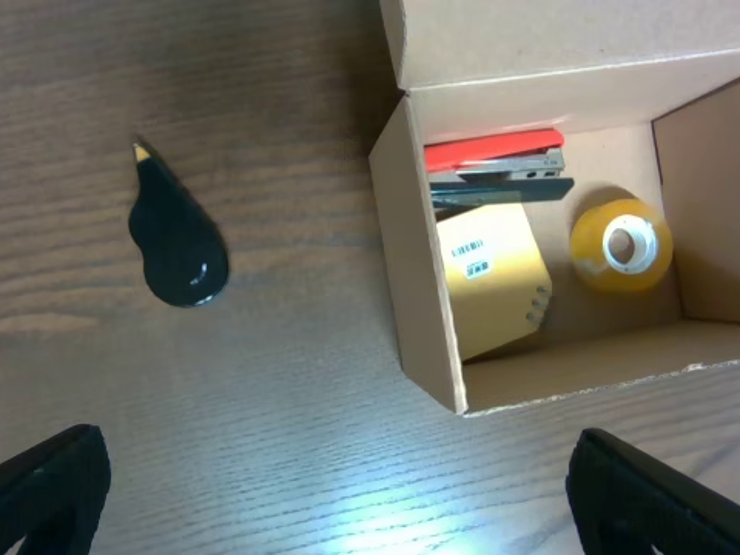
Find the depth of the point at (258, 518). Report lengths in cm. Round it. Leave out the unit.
29
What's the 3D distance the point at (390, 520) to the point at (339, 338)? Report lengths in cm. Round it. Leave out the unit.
11
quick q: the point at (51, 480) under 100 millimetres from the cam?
yes
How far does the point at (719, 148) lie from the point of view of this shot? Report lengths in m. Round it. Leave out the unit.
0.29
